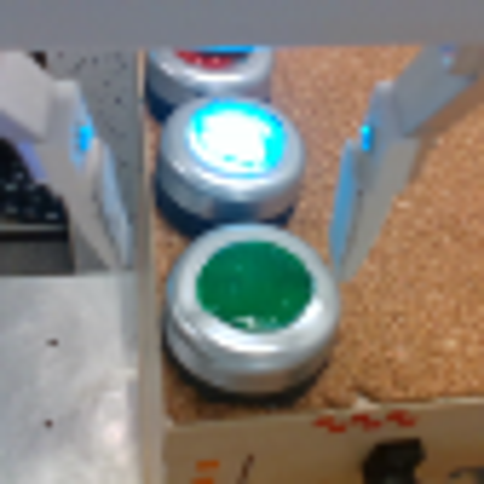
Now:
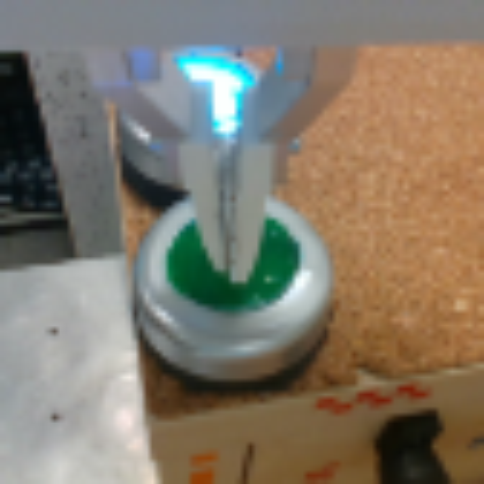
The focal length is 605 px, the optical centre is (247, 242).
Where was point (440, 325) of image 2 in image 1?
[431, 360]
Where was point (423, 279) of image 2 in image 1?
[418, 317]
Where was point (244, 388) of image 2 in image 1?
[253, 401]
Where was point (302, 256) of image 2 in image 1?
[314, 287]
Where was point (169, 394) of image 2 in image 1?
[186, 401]
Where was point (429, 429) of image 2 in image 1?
[412, 456]
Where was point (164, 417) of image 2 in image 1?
[180, 422]
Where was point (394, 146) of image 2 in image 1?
[401, 197]
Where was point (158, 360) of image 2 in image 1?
[181, 371]
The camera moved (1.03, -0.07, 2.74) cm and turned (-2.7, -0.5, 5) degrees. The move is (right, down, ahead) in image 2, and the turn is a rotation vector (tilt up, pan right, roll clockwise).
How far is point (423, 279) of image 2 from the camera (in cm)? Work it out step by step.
Same point in image 1: (418, 317)
Lens distortion: small
Corrected for the turn = (418, 317) rotated by (2.7, 0.5, -5) degrees = (428, 273)
Parallax in y = 273 - 279 = -6 px, too small to triangulate
Depth ~ 24.5 cm
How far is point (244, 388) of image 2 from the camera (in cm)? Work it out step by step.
Same point in image 1: (253, 401)
Lens distortion: small
Corrected for the turn = (253, 401) rotated by (2.7, 0.5, -5) degrees = (271, 370)
Parallax in x = 271 - 244 = 27 px
Pixels from centre = 271 - 247 = 24 px
Depth = (focal length * move right - pixels from centre * move ahead) / parallax = (605 * 1.03 - 24 * 2.74) / 27 = (623.15 - 65.76) / 27 = 557.39 / 27 = 20.6 cm
